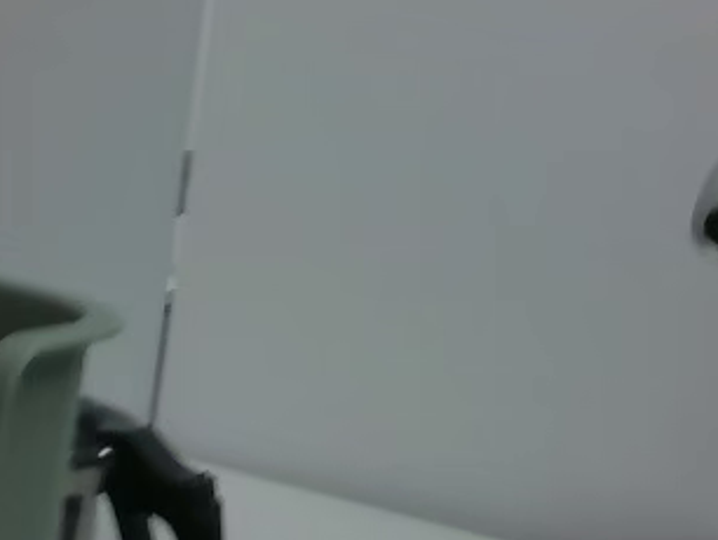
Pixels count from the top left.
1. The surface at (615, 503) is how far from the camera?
approx. 35.6 in
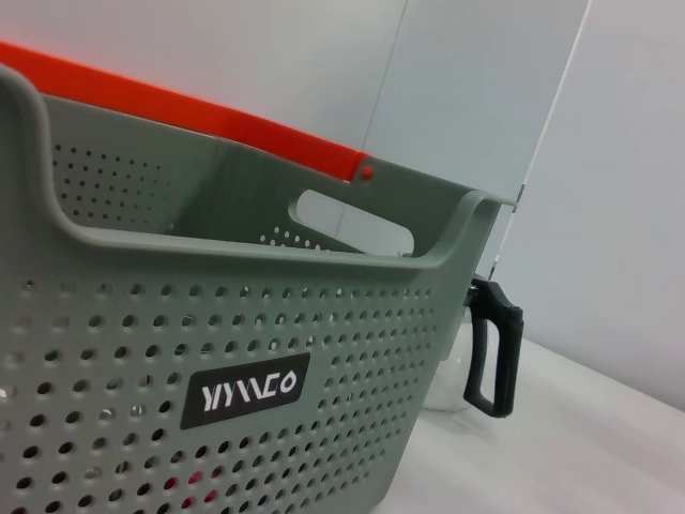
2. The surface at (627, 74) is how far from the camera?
approx. 33.8 in
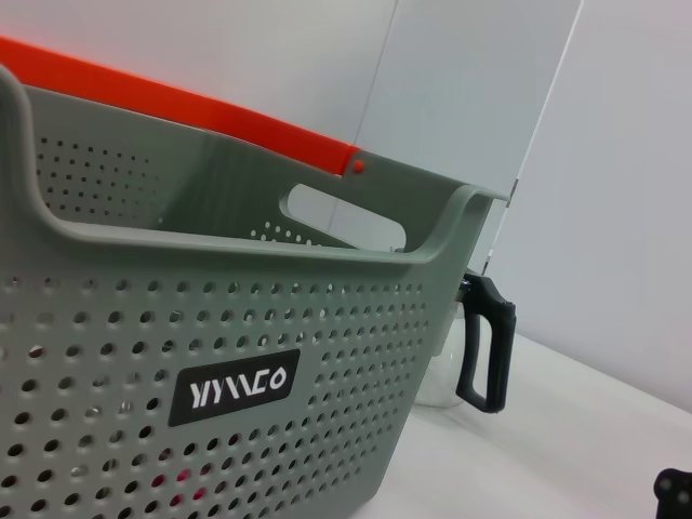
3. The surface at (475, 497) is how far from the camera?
approx. 17.3 in
